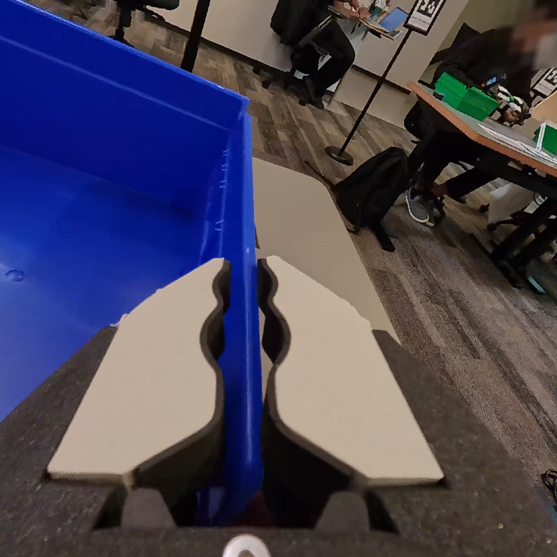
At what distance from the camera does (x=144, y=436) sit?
65mm

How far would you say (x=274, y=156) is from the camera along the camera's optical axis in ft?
8.478

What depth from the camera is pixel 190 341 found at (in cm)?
8.7

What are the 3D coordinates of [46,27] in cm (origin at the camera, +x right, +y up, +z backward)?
(-15.2, 16.2, -24.5)

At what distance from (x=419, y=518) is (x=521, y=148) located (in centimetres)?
228.0

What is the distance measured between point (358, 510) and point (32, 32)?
1.054ft

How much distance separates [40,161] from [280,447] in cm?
31.4

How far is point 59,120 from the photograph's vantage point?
0.279 m

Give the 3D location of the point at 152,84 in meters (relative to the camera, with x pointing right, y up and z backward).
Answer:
(-0.091, 0.137, -0.274)

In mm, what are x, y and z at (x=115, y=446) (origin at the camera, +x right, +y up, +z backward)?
(-28, -29, -63)

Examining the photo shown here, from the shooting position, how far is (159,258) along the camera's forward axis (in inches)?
10.81

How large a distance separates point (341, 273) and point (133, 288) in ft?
0.662

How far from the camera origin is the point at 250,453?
0.093 metres

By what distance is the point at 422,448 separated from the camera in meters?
0.069

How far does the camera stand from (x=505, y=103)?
7.675ft

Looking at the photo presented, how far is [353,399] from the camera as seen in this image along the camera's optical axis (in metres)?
0.077
